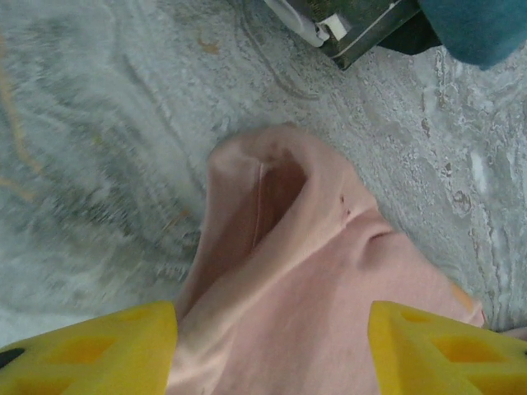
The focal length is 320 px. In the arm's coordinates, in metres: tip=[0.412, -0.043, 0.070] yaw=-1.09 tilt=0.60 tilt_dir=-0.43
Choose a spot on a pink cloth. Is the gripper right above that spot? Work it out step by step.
Pink cloth: pixel (299, 251)
Going straight down, the gripper lands at: (238, 290)
Error right in the image ≈ 0.023 m
Error up in the image ≈ 0.013 m
Image right, in the arm's axes = (cos(yaw), sin(yaw)) = (cos(-1.09), sin(-1.09)) = (0.462, -0.887)
Image up, in the arm's axes = (-sin(yaw), cos(yaw)) = (0.887, 0.462)
Move = error right * image right + error up * image up = 0.023 * (0.462, -0.887) + 0.013 * (0.887, 0.462) = (0.022, -0.014) m
Target = tip + move = (0.412, -0.043) + (0.022, -0.014) = (0.434, -0.057) m
Distance to move = sqrt(0.022^2 + (-0.014)^2) = 0.026 m
Lined up (within 0.02 m)? 0.026 >= 0.02, so no
